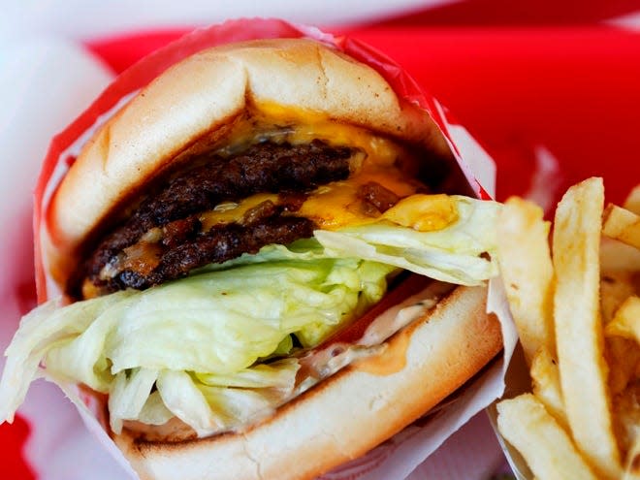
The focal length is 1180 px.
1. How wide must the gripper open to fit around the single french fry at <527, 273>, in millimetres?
10 millimetres.
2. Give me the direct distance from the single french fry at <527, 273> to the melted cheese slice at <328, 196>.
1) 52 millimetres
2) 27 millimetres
1) 52 millimetres
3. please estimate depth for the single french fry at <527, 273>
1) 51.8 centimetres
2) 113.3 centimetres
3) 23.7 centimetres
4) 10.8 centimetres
3) 23.7 centimetres
